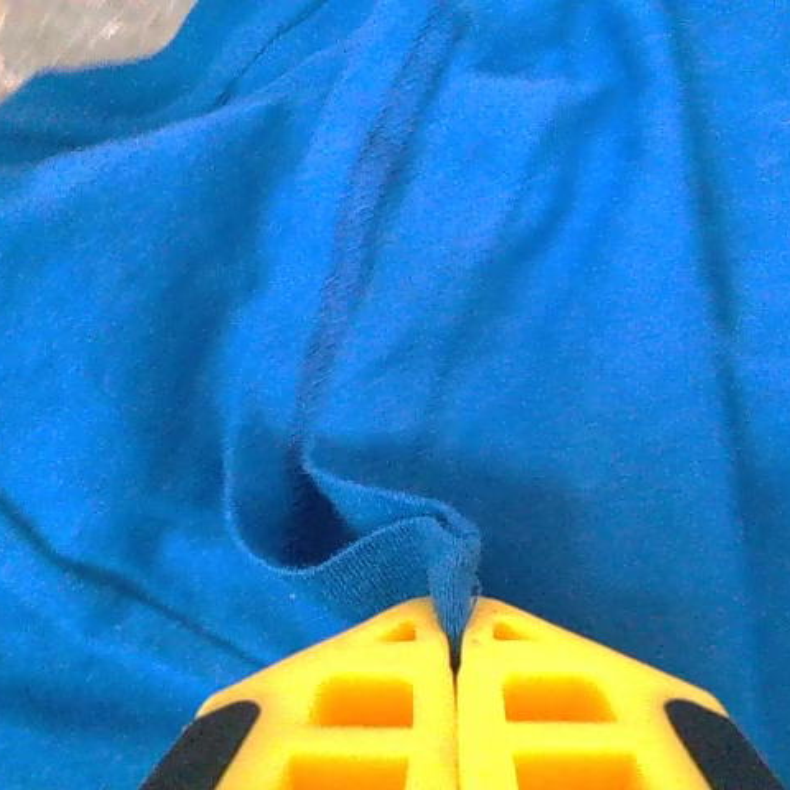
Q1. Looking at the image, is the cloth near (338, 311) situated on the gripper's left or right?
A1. left

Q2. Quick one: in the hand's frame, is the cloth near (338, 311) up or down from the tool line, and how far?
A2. up: 35 mm

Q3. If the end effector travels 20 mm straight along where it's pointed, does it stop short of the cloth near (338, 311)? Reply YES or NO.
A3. YES

